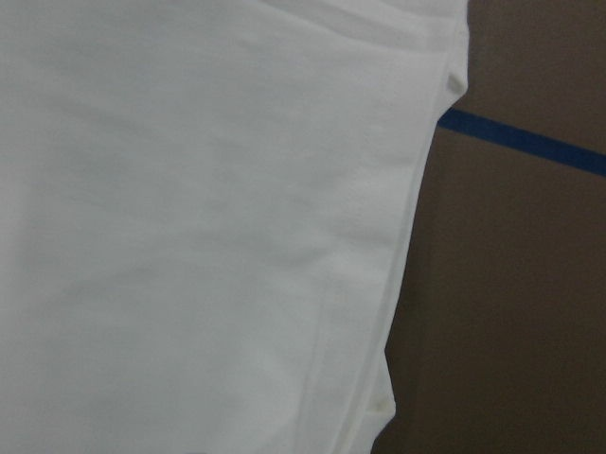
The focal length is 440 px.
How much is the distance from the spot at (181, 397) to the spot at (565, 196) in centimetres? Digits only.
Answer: 19.6
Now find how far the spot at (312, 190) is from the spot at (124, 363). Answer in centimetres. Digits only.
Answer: 10.4
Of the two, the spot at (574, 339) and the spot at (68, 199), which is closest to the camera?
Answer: spot at (68, 199)
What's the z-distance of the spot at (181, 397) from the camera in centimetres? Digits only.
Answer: 18.0
